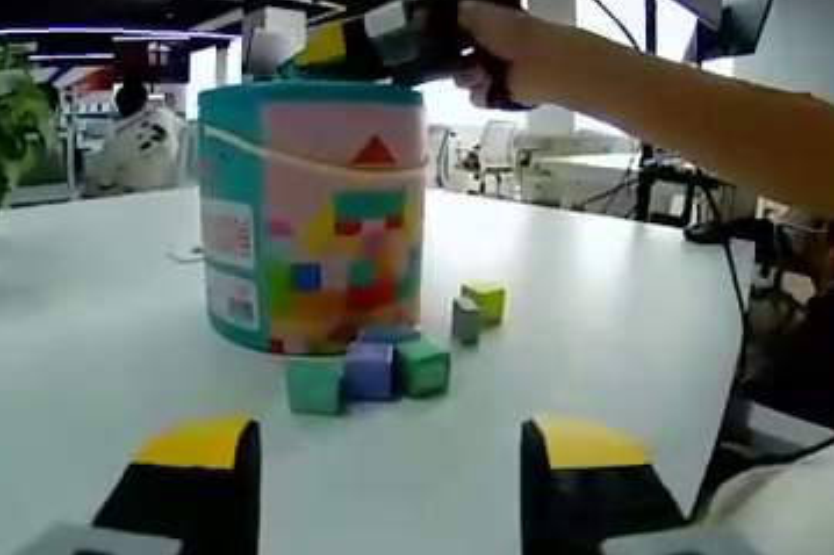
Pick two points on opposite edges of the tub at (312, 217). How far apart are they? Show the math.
True size: about 17.5 cm
Opposite edges: (200, 217), (423, 217)
Size in the image = 423 - 200 = 223 px
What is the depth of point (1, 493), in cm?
16.4
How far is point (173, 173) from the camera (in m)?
2.465
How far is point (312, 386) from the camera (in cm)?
28.2
